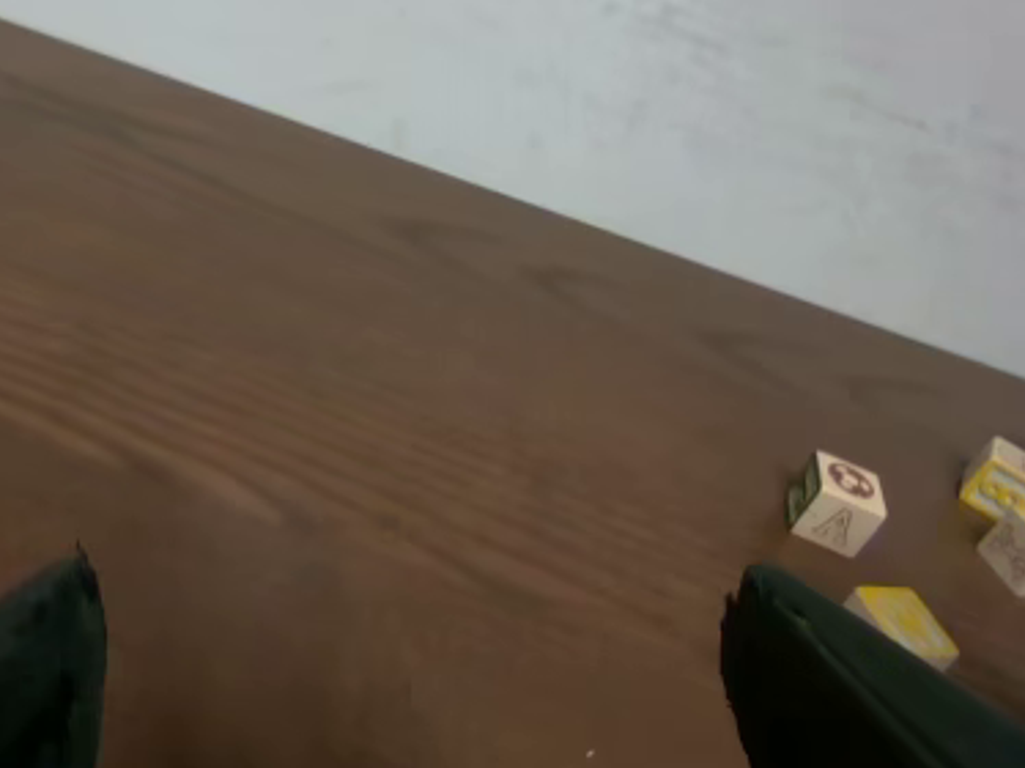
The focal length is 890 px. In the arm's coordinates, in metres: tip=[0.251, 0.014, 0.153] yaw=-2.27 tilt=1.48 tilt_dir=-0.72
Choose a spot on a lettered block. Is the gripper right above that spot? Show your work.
Lettered block: at (834, 495)
Going straight down, the gripper lands: below the image
Gap right in the image ≈ 0.232 m
Gap up in the image ≈ 0.221 m
Image right, in the arm's axes = (cos(yaw), sin(yaw)) = (cos(-2.27), sin(-2.27)) = (-0.644, -0.765)
Image up, in the arm's axes = (-sin(yaw), cos(yaw)) = (0.765, -0.644)
Move = gap right × image right + gap up × image up = 0.232 × (-0.644, -0.765) + 0.221 × (0.765, -0.644) = (0.020, -0.320) m
Target = tip + move = (0.251, 0.014) + (0.020, -0.320) = (0.271, -0.306) m
Distance to move = √(0.020² + (-0.320)²) = 0.321 m
Lined up (within 0.02 m)? 0.321 ≥ 0.02, so no
